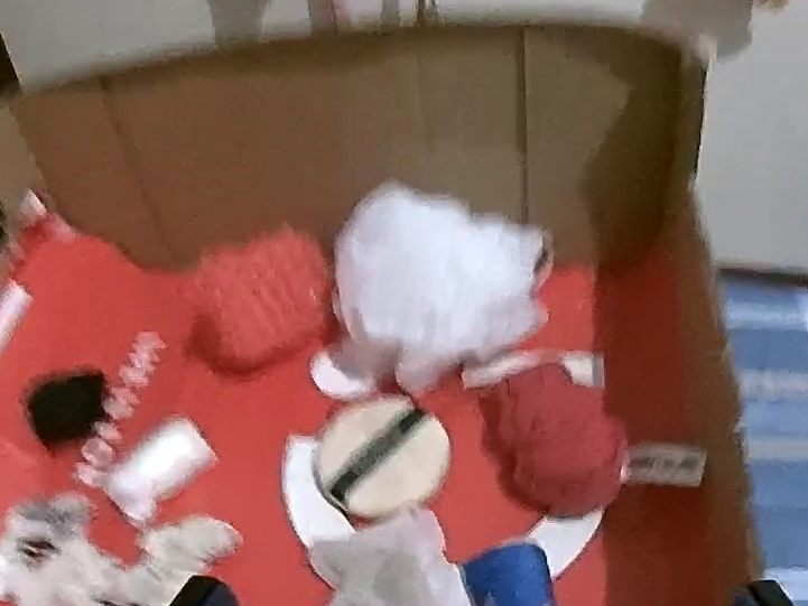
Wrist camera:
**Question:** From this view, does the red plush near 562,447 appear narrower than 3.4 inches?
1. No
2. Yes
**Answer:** 2.

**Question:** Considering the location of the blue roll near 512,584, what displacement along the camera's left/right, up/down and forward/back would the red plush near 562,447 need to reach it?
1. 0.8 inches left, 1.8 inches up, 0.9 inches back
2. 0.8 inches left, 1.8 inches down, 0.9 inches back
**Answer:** 2.

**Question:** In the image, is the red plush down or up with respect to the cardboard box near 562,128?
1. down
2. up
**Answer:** 1.

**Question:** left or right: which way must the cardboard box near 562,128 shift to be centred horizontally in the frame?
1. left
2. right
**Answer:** 1.

